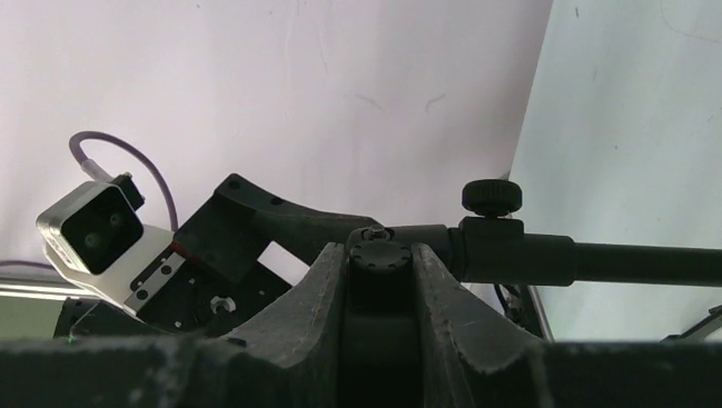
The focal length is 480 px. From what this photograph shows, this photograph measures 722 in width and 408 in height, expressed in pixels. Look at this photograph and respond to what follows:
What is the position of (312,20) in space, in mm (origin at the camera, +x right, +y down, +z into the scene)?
(-65, -246, 642)

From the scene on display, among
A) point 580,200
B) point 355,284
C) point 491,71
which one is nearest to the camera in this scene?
point 355,284

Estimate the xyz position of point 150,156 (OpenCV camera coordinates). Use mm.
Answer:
(-335, -77, 778)

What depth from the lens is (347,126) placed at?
2.375ft

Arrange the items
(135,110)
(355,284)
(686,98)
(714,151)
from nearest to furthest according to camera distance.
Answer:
(355,284), (714,151), (686,98), (135,110)

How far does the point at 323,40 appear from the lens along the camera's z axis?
2.151ft

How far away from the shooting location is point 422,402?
10.8 cm

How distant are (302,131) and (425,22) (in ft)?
0.796

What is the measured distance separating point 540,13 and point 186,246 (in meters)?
0.538

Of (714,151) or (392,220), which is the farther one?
(392,220)

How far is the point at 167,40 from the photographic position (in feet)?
2.202

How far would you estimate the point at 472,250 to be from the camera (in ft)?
0.553

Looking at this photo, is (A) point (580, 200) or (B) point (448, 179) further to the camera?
(B) point (448, 179)

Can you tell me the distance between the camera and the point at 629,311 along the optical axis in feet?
1.093

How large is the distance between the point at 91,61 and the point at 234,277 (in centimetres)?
55.9

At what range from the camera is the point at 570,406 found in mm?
35

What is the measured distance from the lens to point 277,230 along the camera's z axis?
30.9 cm

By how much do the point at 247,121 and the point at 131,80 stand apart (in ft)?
0.569

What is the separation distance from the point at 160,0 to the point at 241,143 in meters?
0.224

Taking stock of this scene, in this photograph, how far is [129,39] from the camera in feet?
2.216

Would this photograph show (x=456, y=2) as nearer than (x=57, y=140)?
Yes

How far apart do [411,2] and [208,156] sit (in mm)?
391

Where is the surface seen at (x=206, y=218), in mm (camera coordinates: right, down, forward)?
(-99, 9, 312)
